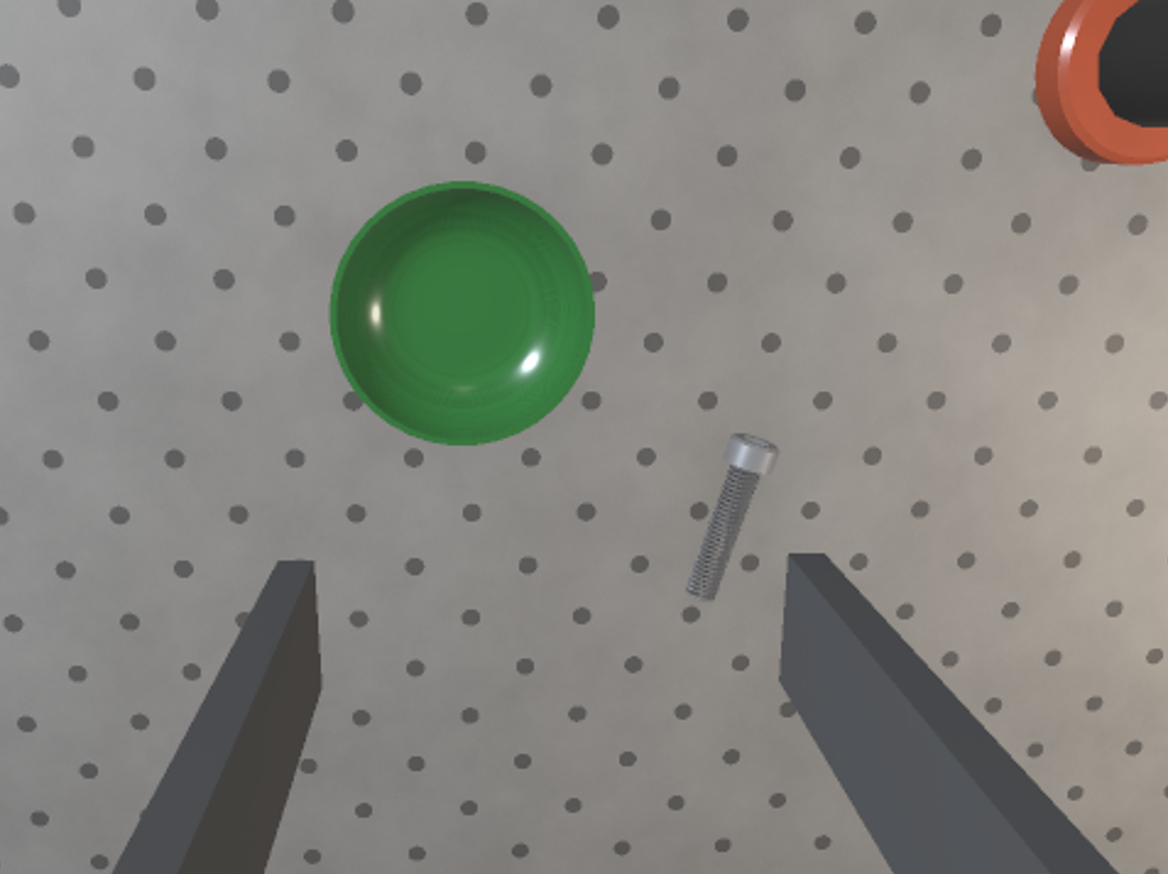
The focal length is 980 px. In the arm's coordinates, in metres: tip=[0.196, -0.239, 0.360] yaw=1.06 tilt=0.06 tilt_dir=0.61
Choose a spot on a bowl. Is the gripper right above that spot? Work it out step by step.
Bowl: pixel (461, 314)
Spot straight below the gripper: (471, 314)
Offset right in the image ≈ -0.005 m
Offset up in the image ≈ -0.001 m
Image right, in the arm's axes = (cos(yaw), sin(yaw)) = (cos(1.06), sin(1.06)) = (0.489, 0.872)
Image up, in the arm's axes = (-sin(yaw), cos(yaw)) = (-0.872, 0.489)
Move = offset right × image right + offset up × image up = -0.005 × (0.489, 0.872) + (-0.001) × (-0.872, 0.489) = (-0.002, -0.005) m
New position = tip + move = (0.196, -0.239) + (-0.002, -0.005) = (0.194, -0.244) m
Length of the move = √((-0.002)² + (-0.005)²) = 0.005 m
Lined up (within 0.02 m)? 0.005 < 0.02, so yes
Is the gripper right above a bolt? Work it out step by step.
Bolt: pixel (730, 510)
Spot straight below the gripper: (471, 314)
Offset right in the image ≈ 0.125 m
Offset up in the image ≈ -0.097 m
Image right, in the arm's axes = (cos(yaw), sin(yaw)) = (cos(1.06), sin(1.06)) = (0.489, 0.872)
Image up, in the arm's axes = (-sin(yaw), cos(yaw)) = (-0.872, 0.489)
Move = offset right × image right + offset up × image up = 0.125 × (0.489, 0.872) + (-0.097) × (-0.872, 0.489) = (0.146, 0.062) m
New position = tip + move = (0.196, -0.239) + (0.146, 0.062) = (0.342, -0.177) m
Length of the move = √(0.146² + 0.062²) = 0.159 m
Lined up (within 0.02 m)? 0.159 ≥ 0.02, so no
